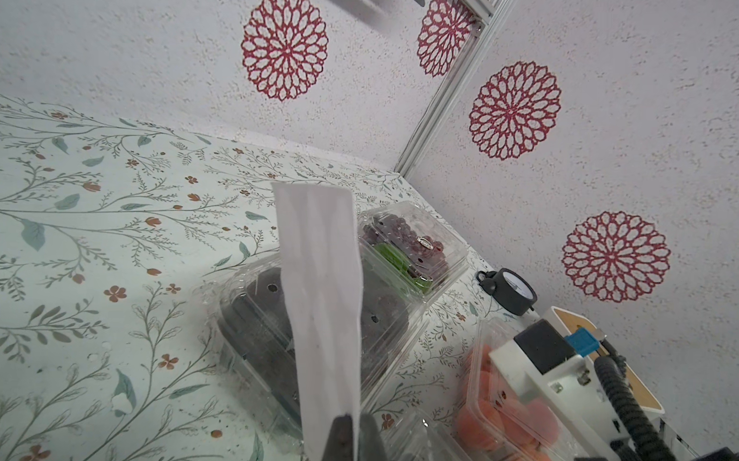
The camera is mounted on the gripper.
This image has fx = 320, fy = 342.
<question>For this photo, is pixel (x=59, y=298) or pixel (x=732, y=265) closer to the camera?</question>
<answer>Pixel (x=59, y=298) sits closer.</answer>
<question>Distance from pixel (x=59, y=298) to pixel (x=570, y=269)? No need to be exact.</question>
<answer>About 32 inches apart.</answer>
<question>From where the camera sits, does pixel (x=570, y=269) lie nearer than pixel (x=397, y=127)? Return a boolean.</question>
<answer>true</answer>
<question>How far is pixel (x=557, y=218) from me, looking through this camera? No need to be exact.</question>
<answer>About 28 inches from the camera.</answer>
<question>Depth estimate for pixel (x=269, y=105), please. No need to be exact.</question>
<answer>It's 25 inches away.</answer>
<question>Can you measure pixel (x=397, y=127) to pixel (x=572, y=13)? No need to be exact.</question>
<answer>About 17 inches, straight-line.</answer>
